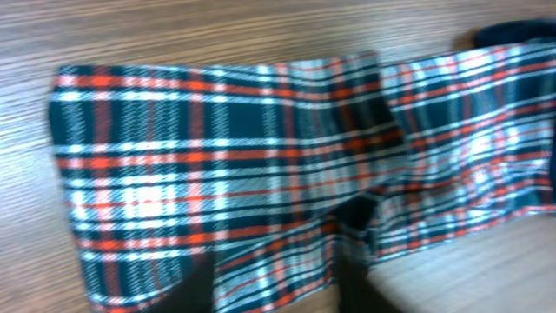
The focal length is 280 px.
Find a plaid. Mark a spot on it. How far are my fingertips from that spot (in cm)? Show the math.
Where the fingertips would meet: pixel (275, 257), depth ≈ 9.5 cm
Plaid: pixel (217, 156), depth ≈ 17.9 cm
Ahead = object depth − fingertip depth = 17.9 − 9.5 = 8.4 cm
Right of the fingertips ≈ -3.7 cm
Down from the fingertips ≈ -3.4 cm
Total distance = √(ahead² + right² + down²) = √(8.4² + (-3.7)² + (-3.4)²) = 9.8 cm
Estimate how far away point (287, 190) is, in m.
0.197
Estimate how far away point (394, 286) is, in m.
0.260
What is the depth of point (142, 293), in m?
0.177
